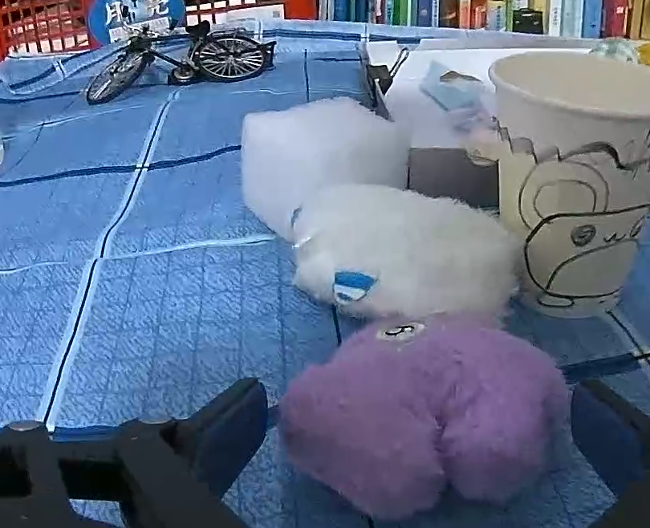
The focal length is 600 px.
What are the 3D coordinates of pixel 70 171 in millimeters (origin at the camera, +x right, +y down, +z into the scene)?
(-168, -58, 364)

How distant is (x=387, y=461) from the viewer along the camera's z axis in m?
0.14

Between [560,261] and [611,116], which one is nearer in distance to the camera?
[611,116]

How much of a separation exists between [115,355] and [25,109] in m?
0.38

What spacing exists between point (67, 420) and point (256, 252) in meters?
0.11

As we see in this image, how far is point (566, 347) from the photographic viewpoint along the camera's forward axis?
20.7 cm

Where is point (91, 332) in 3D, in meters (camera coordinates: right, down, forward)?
(-0.097, 0.028, 0.232)

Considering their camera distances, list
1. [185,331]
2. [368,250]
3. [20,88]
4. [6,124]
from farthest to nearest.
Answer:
1. [20,88]
2. [6,124]
3. [185,331]
4. [368,250]

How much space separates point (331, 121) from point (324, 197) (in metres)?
0.05

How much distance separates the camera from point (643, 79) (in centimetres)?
20.6

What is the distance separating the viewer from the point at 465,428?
139mm

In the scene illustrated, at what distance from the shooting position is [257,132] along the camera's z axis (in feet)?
0.89

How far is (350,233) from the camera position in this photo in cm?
21.3

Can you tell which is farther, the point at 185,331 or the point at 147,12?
the point at 147,12

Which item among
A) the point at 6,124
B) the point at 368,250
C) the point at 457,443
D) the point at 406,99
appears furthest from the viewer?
the point at 6,124

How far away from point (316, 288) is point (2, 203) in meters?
0.24

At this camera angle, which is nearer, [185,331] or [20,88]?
[185,331]

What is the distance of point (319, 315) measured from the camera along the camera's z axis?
0.23 meters

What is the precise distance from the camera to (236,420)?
0.12 meters

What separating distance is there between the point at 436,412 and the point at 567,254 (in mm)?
96

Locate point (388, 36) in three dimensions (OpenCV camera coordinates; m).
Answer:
(0.061, -0.233, 0.581)

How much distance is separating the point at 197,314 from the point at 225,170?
131 mm

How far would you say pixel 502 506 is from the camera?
0.514ft
